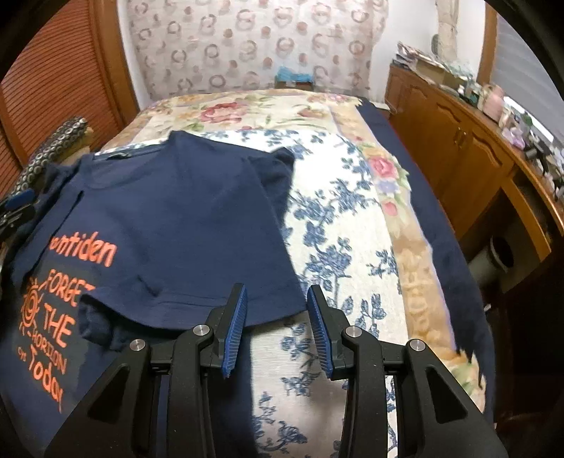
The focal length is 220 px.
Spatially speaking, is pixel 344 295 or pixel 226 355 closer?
pixel 226 355

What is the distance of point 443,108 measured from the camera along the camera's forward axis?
33.37 inches

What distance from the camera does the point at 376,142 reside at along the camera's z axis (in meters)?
0.766

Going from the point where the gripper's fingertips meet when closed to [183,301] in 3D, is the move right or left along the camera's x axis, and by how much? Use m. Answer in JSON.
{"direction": "left", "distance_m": 0.063}

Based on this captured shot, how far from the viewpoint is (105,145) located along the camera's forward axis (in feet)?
2.474

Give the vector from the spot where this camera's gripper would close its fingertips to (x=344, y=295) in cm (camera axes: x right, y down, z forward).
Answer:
(4.5, 0.5, 1.0)

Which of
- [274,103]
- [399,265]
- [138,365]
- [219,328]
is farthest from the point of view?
[274,103]

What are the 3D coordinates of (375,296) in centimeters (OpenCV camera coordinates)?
(6.9, 4.3, 13.6)

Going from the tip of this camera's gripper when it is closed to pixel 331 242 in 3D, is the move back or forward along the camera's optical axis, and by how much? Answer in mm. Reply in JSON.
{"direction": "forward", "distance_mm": 35}

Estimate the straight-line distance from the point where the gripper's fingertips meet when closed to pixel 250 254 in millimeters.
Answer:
36

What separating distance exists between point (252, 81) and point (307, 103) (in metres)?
0.986

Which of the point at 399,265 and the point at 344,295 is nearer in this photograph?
the point at 344,295

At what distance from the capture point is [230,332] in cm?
8.0

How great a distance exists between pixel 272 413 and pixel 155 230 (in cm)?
16.6

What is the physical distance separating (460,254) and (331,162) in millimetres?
525

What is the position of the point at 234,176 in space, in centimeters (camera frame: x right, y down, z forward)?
(-4.1, -5.6, 20.5)

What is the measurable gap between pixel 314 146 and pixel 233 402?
26.4 cm

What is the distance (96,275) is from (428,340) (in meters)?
0.536

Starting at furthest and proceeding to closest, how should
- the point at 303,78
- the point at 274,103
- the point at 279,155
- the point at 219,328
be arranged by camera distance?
the point at 303,78 → the point at 274,103 → the point at 279,155 → the point at 219,328

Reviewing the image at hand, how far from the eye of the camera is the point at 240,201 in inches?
7.20

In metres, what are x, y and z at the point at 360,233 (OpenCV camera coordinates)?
(0.068, 0.000, 0.168)

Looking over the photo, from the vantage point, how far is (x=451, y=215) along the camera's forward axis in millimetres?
957

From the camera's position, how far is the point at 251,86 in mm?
1646

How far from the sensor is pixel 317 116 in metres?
0.898

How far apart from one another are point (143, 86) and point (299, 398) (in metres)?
2.543

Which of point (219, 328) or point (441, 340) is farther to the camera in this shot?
point (441, 340)

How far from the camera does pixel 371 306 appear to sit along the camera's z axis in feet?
0.434
